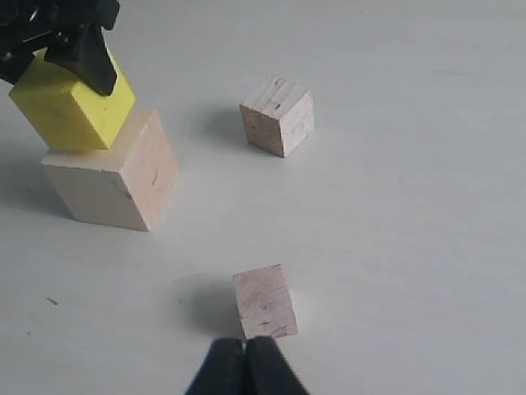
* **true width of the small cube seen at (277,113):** 8 centimeters.
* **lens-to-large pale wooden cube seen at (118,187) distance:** 46 centimeters.
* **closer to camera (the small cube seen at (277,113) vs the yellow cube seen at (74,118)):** The yellow cube.
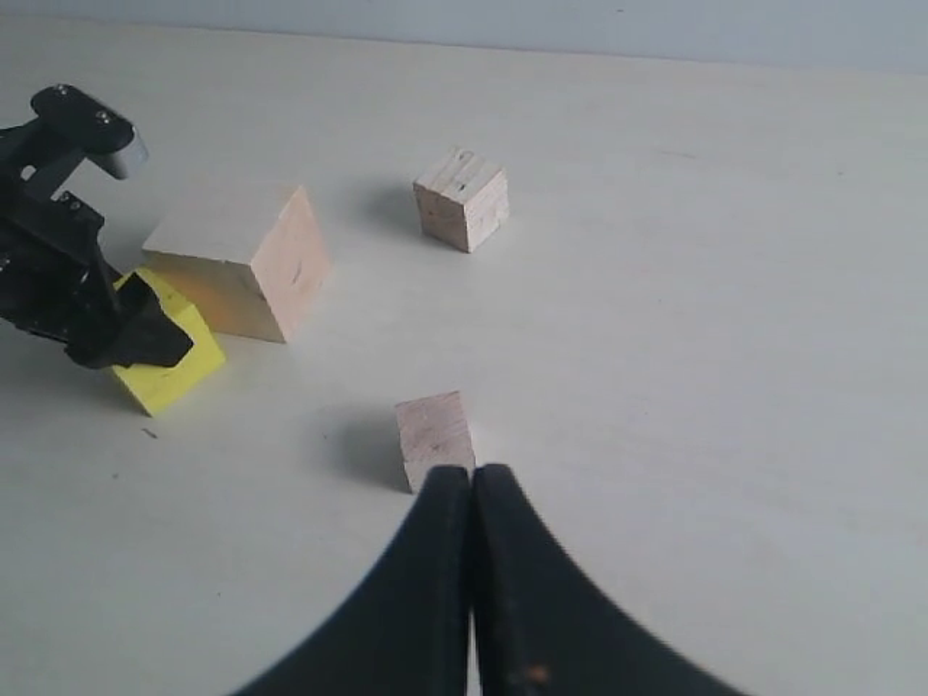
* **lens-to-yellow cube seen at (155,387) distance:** 46 centimeters.
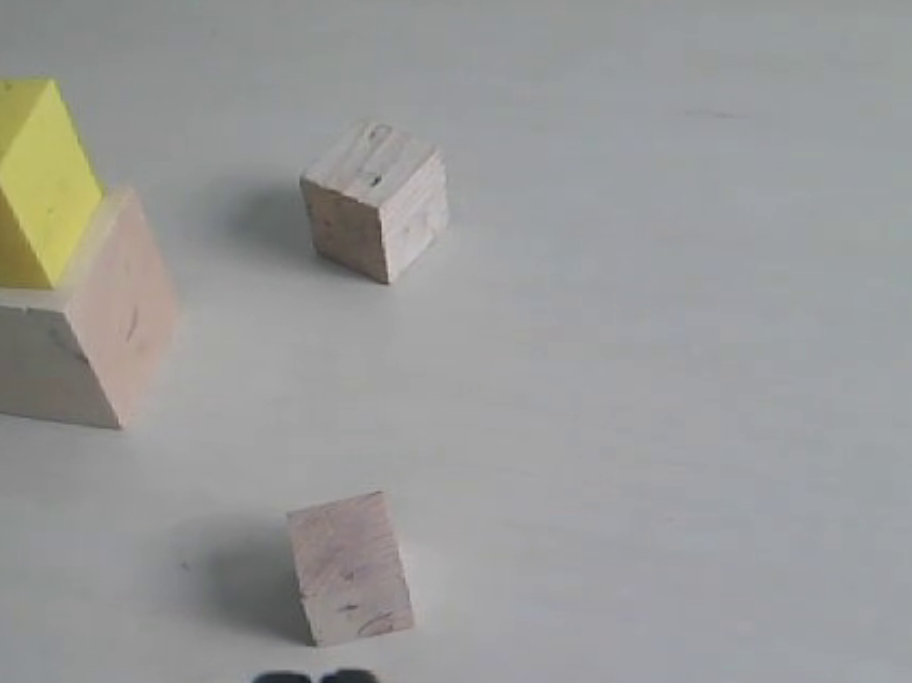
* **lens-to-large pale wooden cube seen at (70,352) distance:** 46 centimeters.
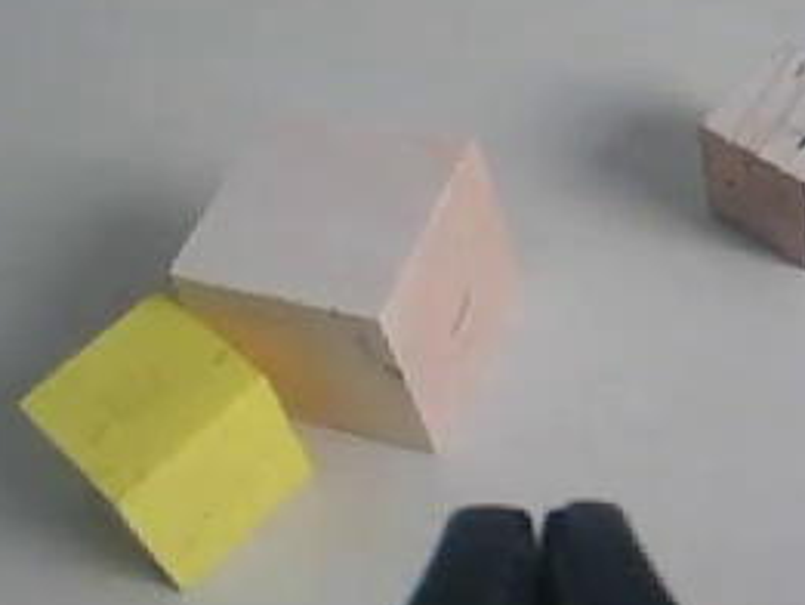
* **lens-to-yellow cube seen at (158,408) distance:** 48 centimeters.
